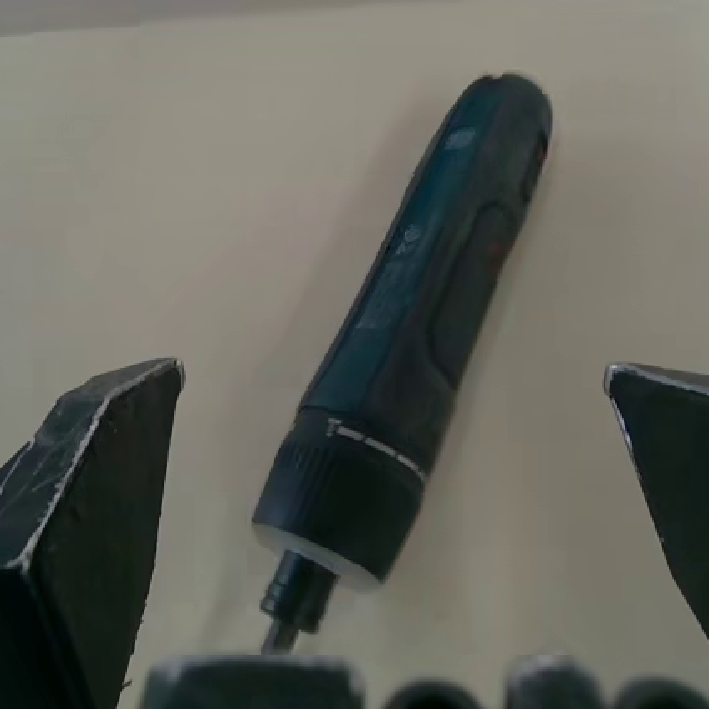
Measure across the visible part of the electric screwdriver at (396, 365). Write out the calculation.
Actual size ≈ 3.3 cm
Edge pixels: (334, 341), (455, 389)
Apparent size = √((455 - 334)² + (389 - 341)²) = 130 px
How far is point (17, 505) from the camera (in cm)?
6.1
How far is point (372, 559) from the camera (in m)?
0.138
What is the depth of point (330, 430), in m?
0.147
